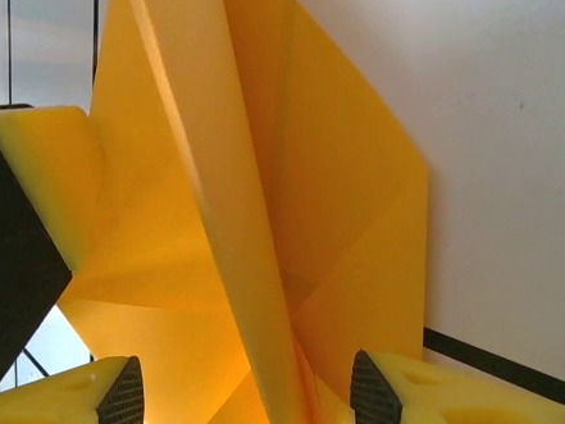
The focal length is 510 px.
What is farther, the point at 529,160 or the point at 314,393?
the point at 314,393

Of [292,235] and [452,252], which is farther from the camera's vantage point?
[292,235]

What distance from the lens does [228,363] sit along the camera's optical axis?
0.471 ft

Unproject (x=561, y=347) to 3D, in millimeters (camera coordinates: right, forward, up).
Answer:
(44, 85, -22)

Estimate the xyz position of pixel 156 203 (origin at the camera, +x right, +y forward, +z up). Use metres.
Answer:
(-0.038, 0.152, 0.003)

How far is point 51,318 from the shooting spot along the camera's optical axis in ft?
0.785

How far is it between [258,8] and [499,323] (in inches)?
3.44

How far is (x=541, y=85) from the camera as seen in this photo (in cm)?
8.3

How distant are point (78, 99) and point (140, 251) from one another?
80 millimetres

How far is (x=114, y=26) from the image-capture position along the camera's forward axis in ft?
0.533

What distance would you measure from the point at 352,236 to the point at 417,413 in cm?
4.5

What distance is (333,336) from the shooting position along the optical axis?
116 millimetres

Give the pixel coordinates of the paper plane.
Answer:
(250, 201)

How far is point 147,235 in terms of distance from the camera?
0.154 meters

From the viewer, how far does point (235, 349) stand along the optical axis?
0.142 m

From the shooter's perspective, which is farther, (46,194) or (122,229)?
(122,229)

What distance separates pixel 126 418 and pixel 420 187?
68mm

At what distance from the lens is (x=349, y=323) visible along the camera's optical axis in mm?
112
